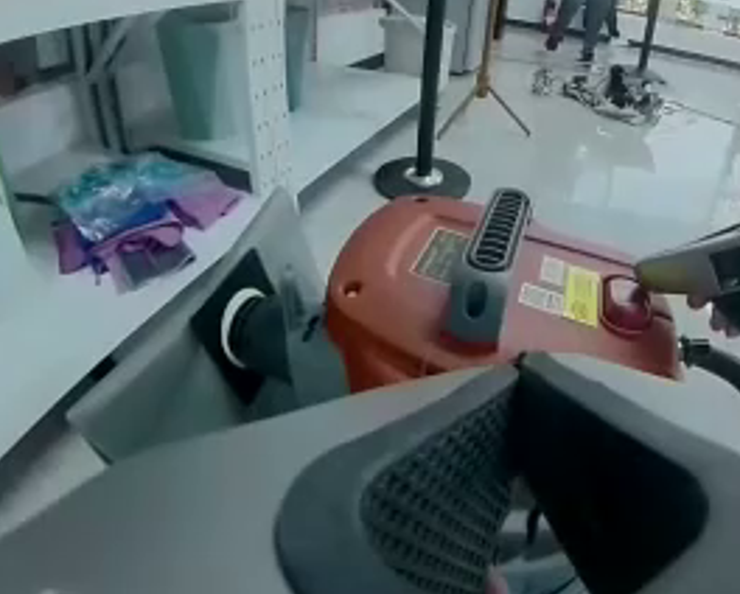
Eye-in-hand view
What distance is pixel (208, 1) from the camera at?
Approx. 53.9 centimetres
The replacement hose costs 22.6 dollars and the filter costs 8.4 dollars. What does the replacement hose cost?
22.6 dollars
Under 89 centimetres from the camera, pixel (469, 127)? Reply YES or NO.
NO
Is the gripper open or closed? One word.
Closed
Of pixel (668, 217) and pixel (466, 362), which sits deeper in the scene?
Pixel (668, 217)
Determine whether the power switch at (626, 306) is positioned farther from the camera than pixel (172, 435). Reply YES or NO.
NO
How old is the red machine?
The photo can't show how old the red machine is.
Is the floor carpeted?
No, the floor is smooth and shiny.
